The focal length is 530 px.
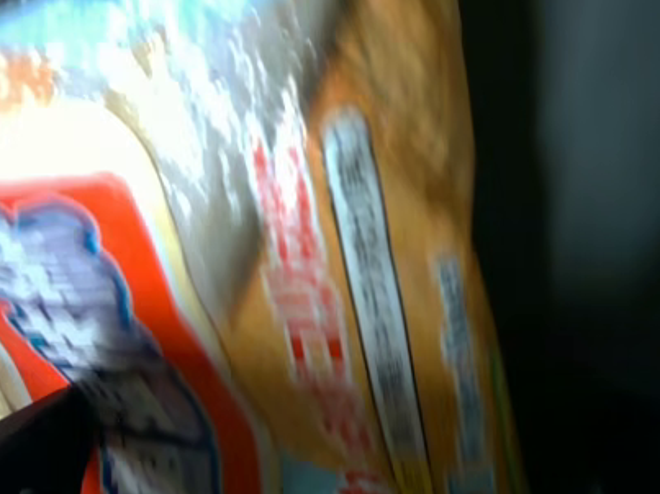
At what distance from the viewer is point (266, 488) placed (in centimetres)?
8.6

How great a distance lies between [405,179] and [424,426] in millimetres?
35

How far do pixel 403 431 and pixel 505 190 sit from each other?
4.2 centimetres

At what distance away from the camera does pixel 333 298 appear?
0.07m

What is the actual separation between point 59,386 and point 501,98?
90 millimetres

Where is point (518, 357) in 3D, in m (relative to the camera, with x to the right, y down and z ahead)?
(0.033, 0.019, 0.093)

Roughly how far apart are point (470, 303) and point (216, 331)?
3.6cm

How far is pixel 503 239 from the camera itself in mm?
90

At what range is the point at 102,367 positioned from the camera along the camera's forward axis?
87 mm

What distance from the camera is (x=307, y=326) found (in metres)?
0.07

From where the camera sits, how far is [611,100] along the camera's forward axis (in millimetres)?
81

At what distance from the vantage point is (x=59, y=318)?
85 millimetres

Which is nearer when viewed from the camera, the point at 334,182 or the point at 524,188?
the point at 334,182

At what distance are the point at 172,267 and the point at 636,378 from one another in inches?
3.08

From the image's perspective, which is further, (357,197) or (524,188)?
(524,188)

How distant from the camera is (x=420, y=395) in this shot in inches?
2.90

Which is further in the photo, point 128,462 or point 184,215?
point 128,462

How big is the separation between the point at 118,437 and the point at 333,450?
0.04 m

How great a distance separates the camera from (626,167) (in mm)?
83

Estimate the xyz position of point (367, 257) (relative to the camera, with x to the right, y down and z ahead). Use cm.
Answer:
(0.5, 0.1, 6.9)

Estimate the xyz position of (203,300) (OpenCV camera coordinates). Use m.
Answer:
(-0.018, 0.007, 0.076)
